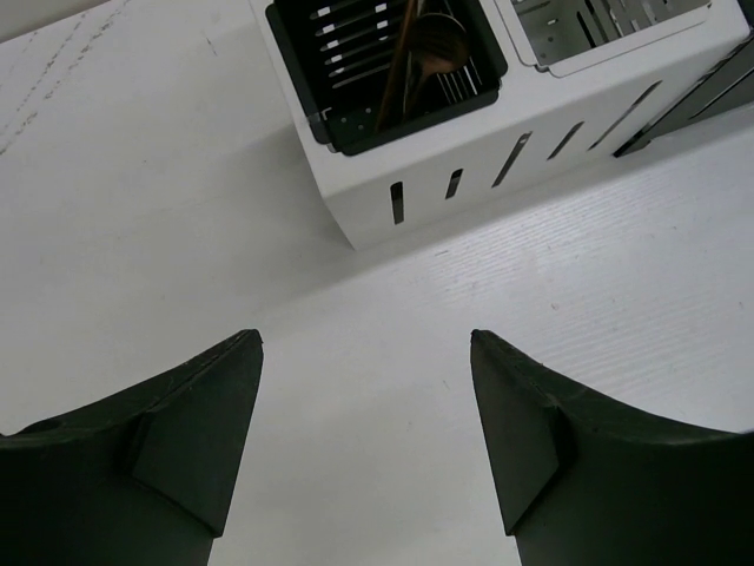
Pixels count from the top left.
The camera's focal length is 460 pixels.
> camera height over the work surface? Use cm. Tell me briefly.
It's 31.0 centimeters up.
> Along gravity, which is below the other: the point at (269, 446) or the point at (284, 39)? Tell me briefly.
The point at (269, 446) is lower.
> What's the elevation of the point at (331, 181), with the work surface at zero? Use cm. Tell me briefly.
Its height is 12.8 centimeters.
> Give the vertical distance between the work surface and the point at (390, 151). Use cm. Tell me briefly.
Its height is 12.8 centimeters.
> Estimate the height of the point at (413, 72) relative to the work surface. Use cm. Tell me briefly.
It's 9.7 centimeters up.
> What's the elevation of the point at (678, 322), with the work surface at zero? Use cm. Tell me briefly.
It's 0.0 centimeters up.
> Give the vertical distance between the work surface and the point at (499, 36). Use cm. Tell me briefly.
It's 13.0 centimeters up.
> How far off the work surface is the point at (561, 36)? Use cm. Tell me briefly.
It's 2.8 centimeters up.
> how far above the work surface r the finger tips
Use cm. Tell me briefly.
The drop is 16.0 centimeters.
